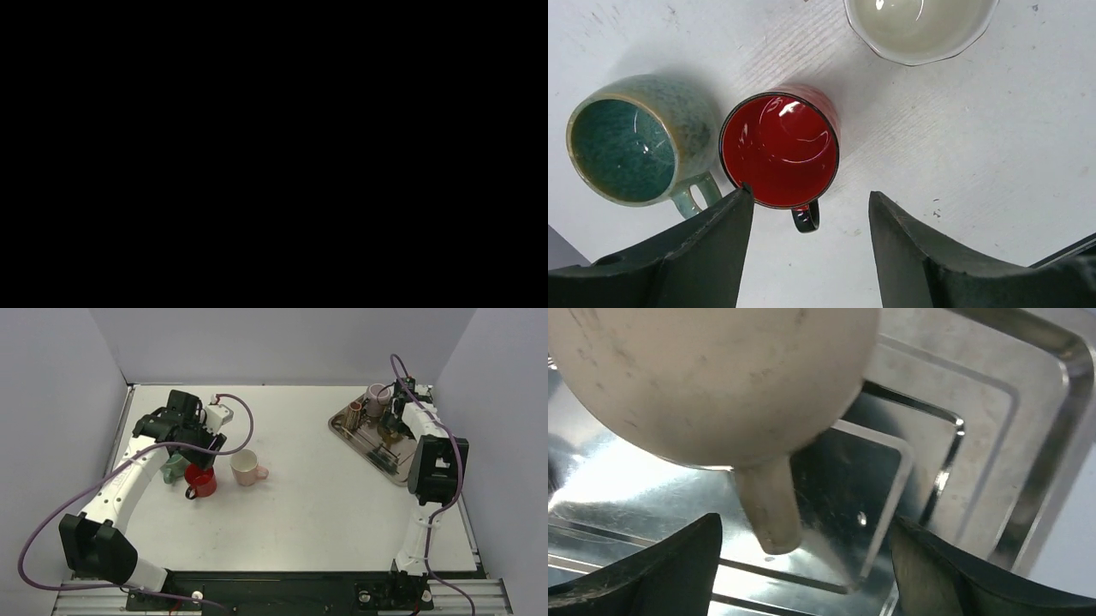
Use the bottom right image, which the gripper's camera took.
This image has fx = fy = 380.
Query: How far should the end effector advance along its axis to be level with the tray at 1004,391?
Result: 7.1 cm.
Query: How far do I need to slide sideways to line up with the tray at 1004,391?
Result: Right: 10.0 cm.
